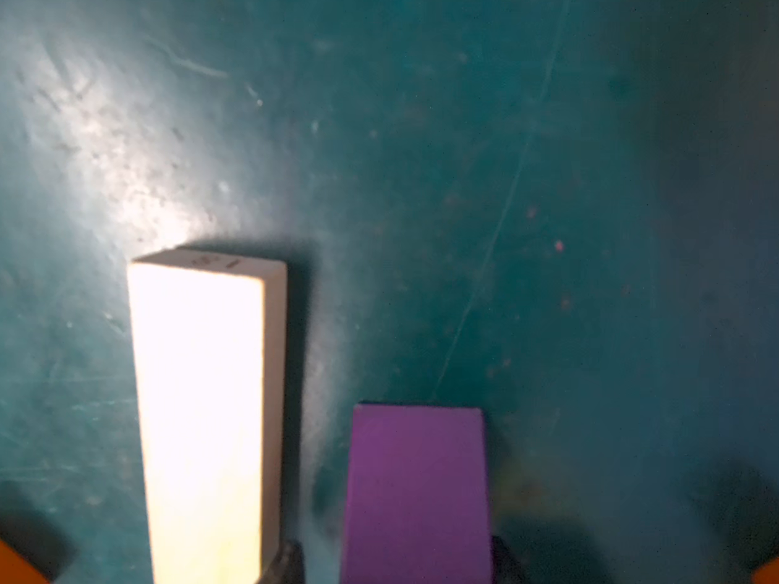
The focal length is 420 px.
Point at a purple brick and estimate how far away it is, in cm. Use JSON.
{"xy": [417, 570], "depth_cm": 7.9}
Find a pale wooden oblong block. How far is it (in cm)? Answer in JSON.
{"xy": [207, 300], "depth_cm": 7.2}
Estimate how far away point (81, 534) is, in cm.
10.8
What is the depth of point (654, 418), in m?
0.090
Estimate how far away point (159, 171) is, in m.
0.081
